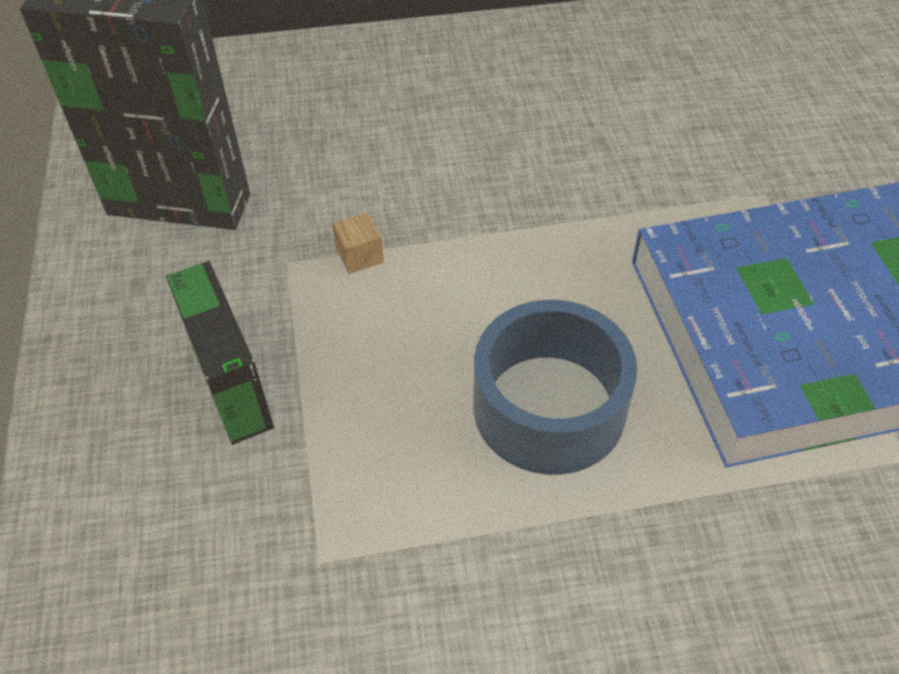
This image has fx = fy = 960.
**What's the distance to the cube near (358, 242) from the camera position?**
It's about 64.2 cm away.

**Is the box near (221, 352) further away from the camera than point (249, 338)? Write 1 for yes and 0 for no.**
0

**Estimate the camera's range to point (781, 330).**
I'd say 58.3 cm.

